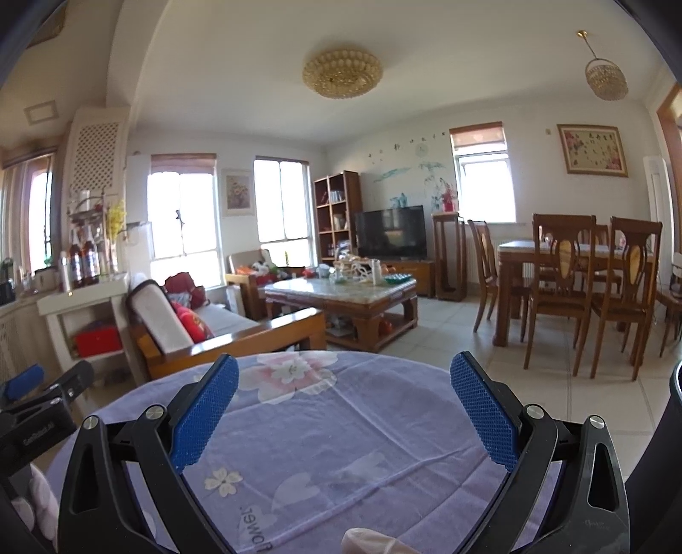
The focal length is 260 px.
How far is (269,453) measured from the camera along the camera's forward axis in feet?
0.685

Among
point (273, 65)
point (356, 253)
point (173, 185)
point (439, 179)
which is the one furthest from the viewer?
point (356, 253)

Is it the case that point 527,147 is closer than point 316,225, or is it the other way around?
point 527,147

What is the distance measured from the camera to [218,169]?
3.213 meters

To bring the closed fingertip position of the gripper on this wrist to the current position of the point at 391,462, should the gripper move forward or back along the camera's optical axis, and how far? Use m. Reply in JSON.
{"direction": "forward", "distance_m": 0.059}

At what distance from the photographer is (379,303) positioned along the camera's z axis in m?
1.902

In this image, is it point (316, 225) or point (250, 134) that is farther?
point (316, 225)

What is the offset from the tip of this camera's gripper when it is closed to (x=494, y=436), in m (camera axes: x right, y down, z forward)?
(0.046, 0.010, -0.067)

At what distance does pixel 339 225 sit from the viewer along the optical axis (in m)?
4.374

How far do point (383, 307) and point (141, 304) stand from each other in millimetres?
1598

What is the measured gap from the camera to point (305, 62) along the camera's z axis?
6.025ft

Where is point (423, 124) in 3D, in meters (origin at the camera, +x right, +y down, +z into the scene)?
(1.220, -2.400, 3.262)

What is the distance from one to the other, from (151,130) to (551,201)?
16.934ft

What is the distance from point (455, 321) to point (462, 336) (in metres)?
0.371

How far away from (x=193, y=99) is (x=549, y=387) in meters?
4.005

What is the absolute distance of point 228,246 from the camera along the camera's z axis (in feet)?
11.424

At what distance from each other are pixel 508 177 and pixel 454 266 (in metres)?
1.446

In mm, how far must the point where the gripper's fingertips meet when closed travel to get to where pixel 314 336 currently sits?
1112

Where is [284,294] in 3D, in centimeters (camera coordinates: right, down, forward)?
(-53.9, 8.1, 249.2)

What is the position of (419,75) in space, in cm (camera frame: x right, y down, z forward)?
(85.4, -230.4, 212.2)

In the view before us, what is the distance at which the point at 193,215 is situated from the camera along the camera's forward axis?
3.062 metres

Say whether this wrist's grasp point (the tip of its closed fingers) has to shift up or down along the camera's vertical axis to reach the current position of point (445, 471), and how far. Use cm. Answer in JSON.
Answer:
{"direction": "down", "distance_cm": 11.6}

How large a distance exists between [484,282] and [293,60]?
2663 mm

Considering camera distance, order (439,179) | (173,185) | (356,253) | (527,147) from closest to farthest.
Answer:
1. (527,147)
2. (173,185)
3. (439,179)
4. (356,253)

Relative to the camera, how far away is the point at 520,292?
1.705m

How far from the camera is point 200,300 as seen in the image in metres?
2.434

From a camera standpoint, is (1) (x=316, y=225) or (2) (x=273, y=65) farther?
(1) (x=316, y=225)
